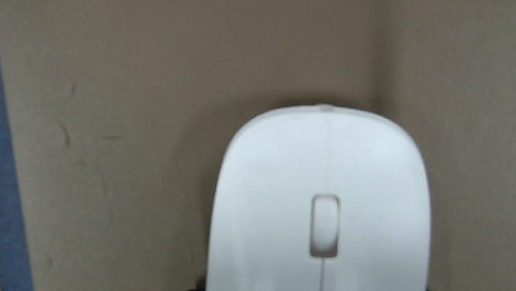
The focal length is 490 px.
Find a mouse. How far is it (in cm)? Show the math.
Position in the image: (319, 249)
Edge pixels: (210, 244), (429, 249)
Apparent span = √((429 − 210)² + (249 − 244)²) = 219 px
True span ≈ 5.6 cm
Distance = focal length × true span ÷ apparent span = 490 × 5.6 ÷ 219 = 12.5 cm
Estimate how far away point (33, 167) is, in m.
0.138
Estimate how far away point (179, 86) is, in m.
0.133
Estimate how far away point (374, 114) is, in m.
0.136
